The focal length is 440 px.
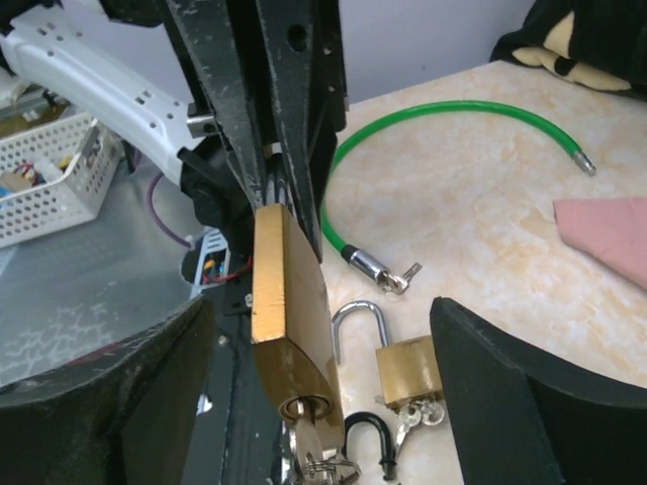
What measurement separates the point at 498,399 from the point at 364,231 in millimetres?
404

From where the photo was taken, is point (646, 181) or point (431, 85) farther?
point (431, 85)

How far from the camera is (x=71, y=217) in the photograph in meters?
0.668

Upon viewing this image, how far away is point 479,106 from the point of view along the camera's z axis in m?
0.570

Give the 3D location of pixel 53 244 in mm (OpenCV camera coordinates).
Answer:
(-410, 2, 672)

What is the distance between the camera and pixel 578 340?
1.109ft

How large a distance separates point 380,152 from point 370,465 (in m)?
0.385

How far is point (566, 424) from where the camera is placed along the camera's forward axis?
65 mm

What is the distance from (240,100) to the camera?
0.158 metres

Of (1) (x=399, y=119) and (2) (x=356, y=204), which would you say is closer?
(2) (x=356, y=204)

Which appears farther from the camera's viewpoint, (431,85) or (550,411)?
(431,85)

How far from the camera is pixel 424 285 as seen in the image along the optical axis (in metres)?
0.419

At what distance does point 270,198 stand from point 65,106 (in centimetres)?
119.9

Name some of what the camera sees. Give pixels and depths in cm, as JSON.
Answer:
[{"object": "key", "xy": [306, 443], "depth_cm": 11.4}]

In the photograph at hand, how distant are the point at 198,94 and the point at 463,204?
34.2 centimetres

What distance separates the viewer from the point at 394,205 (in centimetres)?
50.4

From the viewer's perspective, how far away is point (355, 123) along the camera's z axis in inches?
25.22

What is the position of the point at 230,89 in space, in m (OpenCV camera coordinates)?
(-0.033, -0.055, 0.157)
